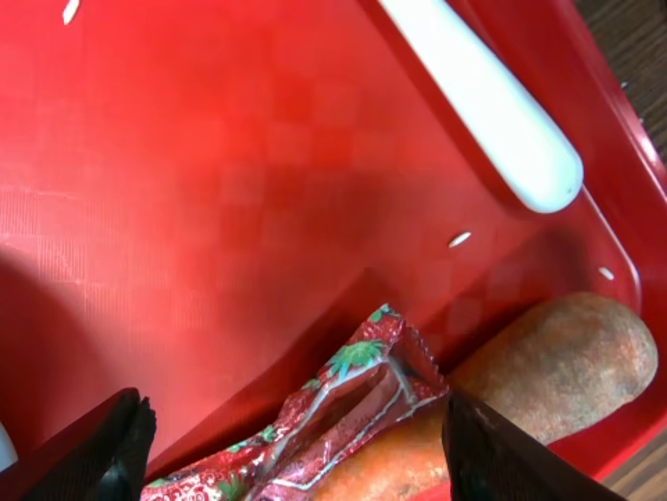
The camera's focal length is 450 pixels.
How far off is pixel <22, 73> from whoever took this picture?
About 11.1 cm.
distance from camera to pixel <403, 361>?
About 13.5 cm.
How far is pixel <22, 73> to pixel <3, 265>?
About 5.2 cm.
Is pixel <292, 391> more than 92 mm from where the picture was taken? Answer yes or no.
Yes.
